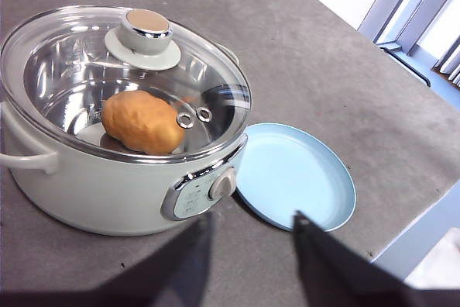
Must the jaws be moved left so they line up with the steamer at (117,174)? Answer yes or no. Yes.
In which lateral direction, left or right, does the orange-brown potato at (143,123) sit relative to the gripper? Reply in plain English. Left for the orange-brown potato at (143,123).
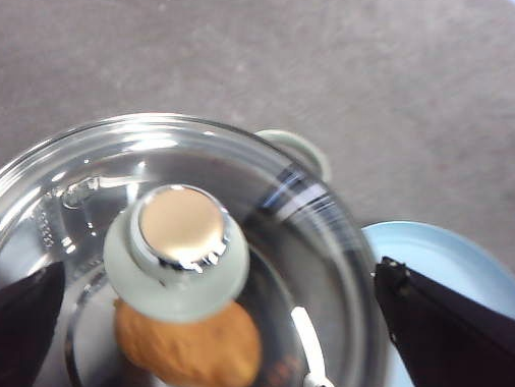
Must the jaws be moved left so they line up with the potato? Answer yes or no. Yes.
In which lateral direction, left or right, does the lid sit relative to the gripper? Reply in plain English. Left for the lid.
